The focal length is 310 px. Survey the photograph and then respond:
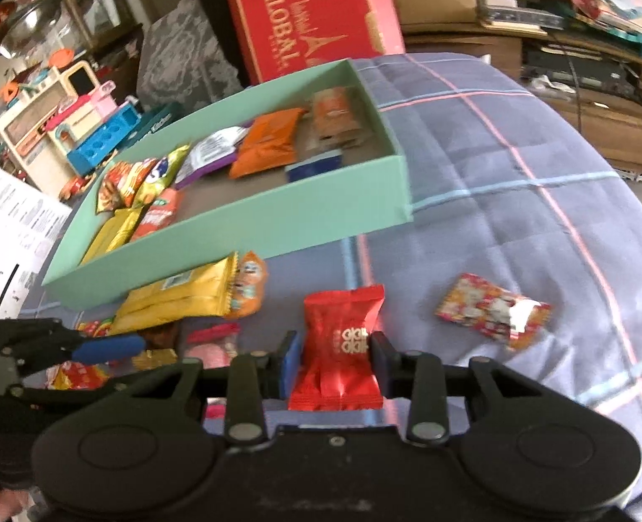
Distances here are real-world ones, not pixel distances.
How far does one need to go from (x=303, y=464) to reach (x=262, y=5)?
74.8cm

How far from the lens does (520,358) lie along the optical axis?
0.134 meters

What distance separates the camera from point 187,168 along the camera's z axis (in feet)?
1.036

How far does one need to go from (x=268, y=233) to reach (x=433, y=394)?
17.0 cm

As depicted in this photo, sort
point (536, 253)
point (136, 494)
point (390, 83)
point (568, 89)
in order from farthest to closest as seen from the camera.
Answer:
1. point (568, 89)
2. point (390, 83)
3. point (536, 253)
4. point (136, 494)

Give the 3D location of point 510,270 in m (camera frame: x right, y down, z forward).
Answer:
(0.117, 0.005, 0.167)

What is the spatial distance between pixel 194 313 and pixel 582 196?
0.313 m

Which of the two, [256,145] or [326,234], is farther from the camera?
[256,145]

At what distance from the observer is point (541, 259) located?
0.163 meters

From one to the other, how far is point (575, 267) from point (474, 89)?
27.6 cm

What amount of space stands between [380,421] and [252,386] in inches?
3.32

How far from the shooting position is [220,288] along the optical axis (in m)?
0.207

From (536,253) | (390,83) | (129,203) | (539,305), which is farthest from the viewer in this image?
(390,83)

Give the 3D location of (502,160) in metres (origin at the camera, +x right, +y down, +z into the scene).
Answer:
(0.156, -0.088, 0.226)

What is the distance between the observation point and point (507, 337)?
143 millimetres

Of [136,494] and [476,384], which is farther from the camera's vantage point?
[476,384]

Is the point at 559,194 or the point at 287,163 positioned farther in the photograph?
the point at 287,163

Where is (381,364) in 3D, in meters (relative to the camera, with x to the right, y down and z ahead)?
(0.021, 0.037, 0.104)

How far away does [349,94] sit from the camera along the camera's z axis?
12.23 inches

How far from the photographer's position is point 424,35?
0.543 metres

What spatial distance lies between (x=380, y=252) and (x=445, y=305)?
2.34 inches

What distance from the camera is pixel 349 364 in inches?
5.33

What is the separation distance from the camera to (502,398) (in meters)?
0.058
